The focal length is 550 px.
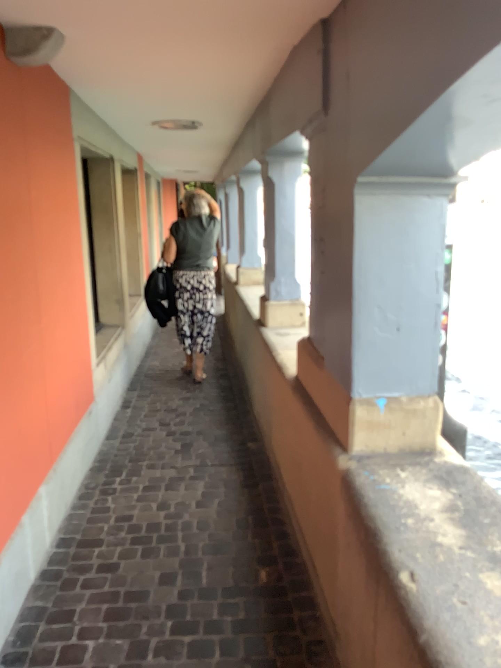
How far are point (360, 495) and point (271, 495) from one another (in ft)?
4.52

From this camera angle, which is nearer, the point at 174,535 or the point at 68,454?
the point at 174,535

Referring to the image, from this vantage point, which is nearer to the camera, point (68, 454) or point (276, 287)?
point (68, 454)

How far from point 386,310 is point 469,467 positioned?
0.56 m

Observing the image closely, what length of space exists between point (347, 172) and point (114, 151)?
3094 millimetres

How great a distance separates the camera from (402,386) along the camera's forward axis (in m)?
1.77

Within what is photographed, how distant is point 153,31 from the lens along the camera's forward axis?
213 cm

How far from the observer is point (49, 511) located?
97.5 inches

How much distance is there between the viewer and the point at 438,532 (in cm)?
136

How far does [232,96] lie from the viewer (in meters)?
3.23

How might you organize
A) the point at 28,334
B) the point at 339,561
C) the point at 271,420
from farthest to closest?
the point at 271,420 → the point at 28,334 → the point at 339,561

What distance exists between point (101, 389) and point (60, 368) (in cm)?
96

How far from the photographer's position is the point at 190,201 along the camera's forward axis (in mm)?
4516

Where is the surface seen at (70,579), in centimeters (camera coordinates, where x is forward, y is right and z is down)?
(220, -71, 101)

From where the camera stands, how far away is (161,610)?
2.03 metres

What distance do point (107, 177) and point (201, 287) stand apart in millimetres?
1172

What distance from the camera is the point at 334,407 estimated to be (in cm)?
191

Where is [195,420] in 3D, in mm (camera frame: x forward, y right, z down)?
(3924, -382, 664)

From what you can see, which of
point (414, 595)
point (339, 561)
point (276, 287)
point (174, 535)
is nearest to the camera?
point (414, 595)

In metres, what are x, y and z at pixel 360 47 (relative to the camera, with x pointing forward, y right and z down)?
(1.47, 0.29, -0.74)

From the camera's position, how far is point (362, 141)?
1.49m

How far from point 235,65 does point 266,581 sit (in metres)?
2.27

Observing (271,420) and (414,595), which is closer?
(414,595)
